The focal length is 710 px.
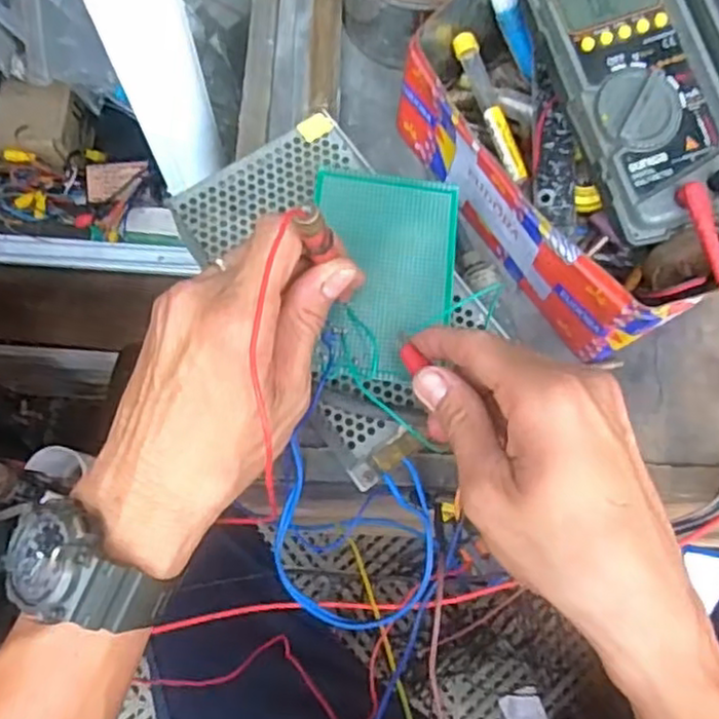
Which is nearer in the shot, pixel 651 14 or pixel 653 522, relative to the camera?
pixel 653 522

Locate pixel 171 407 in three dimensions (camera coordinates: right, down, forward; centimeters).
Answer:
(-7.8, 2.0, 29.4)

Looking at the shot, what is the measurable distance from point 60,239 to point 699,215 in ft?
2.019

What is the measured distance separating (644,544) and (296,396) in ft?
0.501

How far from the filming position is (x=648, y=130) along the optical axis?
0.385m

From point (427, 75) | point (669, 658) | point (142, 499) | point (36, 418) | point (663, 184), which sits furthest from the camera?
point (36, 418)

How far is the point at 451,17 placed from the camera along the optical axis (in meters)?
0.456

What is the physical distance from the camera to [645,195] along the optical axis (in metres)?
0.379

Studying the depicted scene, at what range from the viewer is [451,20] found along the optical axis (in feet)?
1.497

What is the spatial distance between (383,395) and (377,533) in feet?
0.732

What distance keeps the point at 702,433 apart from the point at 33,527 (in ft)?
1.233

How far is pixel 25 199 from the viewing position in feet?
2.414

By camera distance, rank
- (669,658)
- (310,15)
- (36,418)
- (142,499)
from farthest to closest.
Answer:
(36,418)
(310,15)
(142,499)
(669,658)

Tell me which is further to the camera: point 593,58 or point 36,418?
point 36,418

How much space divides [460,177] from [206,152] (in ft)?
0.578

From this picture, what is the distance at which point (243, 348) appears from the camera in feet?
0.925

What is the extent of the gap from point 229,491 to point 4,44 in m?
0.542

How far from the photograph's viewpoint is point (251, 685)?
1.909 ft

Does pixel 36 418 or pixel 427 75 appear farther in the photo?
pixel 36 418

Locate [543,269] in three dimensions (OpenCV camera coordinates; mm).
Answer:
(109, -53, 418)

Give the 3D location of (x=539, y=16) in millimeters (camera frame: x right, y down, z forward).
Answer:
(103, -195, 400)

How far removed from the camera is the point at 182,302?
291 millimetres

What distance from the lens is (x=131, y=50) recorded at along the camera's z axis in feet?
1.316
